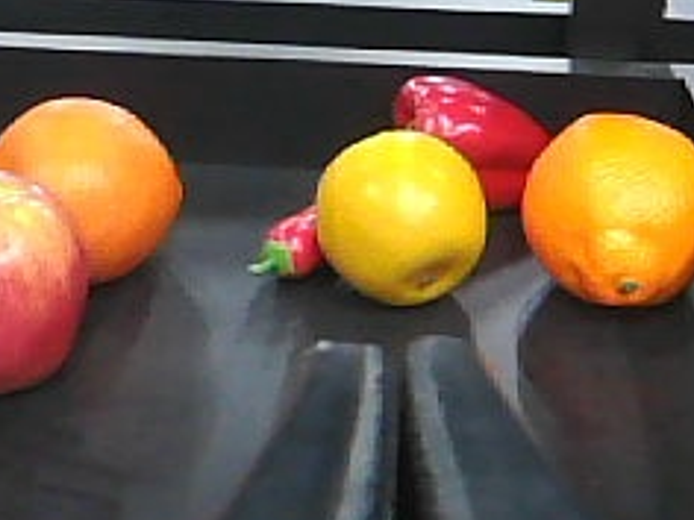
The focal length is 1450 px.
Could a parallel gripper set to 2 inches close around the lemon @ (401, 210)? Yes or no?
no
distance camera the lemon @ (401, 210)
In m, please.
0.675 meters
